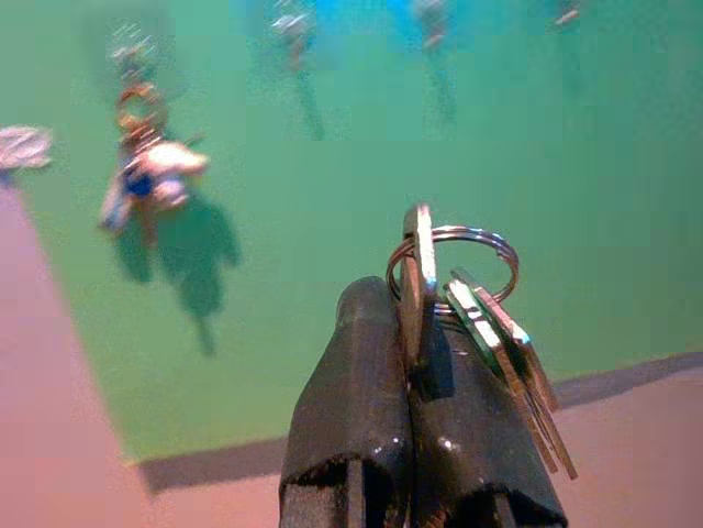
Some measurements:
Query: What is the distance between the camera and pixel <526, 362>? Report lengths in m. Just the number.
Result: 0.070
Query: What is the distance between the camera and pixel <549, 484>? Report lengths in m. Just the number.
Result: 0.060
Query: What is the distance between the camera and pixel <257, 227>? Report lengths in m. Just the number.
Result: 0.298
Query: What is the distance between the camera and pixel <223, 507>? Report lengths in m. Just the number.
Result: 0.407
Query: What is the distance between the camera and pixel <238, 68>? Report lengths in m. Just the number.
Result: 0.261
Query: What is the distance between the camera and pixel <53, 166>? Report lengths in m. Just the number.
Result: 0.266
